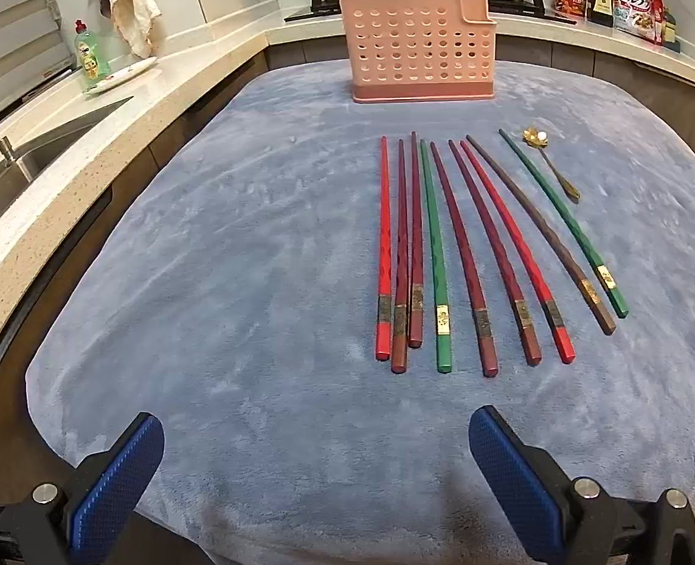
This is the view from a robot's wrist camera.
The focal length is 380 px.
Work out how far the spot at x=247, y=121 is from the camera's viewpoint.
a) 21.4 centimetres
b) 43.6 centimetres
b

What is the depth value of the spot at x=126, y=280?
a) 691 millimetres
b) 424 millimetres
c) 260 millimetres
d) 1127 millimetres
c

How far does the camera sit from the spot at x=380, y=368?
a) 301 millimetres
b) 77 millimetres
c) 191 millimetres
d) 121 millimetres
c

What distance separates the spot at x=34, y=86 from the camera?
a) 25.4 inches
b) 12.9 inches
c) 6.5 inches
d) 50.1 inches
a

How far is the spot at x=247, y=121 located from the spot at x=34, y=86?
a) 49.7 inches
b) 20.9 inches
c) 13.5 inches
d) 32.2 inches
d

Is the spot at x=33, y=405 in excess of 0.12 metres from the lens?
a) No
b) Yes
b

